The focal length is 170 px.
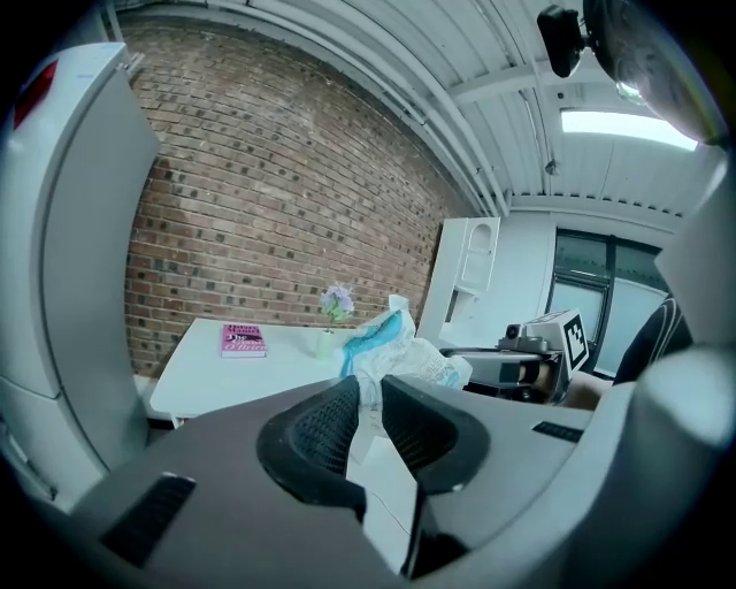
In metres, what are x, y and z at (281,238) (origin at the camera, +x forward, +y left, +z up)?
(0.883, 0.477, 0.290)

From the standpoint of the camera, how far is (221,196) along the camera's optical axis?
2.095 ft

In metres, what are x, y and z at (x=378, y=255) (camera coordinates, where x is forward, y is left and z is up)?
(1.345, -0.090, 0.276)

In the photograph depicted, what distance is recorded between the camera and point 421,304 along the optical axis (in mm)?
1879

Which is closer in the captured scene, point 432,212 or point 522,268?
point 432,212

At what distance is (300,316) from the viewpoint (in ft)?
3.44

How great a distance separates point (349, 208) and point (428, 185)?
3.336 feet

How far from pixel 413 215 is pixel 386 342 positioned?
1623mm

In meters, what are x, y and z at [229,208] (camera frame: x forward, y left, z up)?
(0.680, 0.684, 0.408)

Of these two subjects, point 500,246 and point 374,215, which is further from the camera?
point 500,246

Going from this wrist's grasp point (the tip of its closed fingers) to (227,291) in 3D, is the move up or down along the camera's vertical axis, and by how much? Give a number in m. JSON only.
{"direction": "up", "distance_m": 0.050}

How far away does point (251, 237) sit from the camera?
2.570 feet

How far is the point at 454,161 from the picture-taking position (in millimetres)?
1495

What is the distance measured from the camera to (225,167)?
608mm

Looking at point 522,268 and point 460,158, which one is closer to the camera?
point 460,158

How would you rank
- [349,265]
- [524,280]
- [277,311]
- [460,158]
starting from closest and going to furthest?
[277,311]
[349,265]
[460,158]
[524,280]

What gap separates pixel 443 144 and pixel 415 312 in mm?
1764

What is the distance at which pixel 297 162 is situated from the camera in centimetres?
82.1

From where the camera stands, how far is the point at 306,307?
3.483ft

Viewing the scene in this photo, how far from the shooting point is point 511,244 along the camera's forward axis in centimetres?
216.4

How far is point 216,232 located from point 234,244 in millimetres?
105

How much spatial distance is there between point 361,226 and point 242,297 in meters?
0.88

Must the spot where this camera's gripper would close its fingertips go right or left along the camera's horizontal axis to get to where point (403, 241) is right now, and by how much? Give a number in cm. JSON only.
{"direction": "right", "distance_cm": 30.6}

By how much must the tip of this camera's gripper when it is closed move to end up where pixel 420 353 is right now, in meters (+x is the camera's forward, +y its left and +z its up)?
(0.008, -0.030, 0.008)

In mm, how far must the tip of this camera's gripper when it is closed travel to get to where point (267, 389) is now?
514

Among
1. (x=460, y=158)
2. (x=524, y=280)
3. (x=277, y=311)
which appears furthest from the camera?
(x=524, y=280)

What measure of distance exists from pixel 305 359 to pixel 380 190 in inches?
48.72
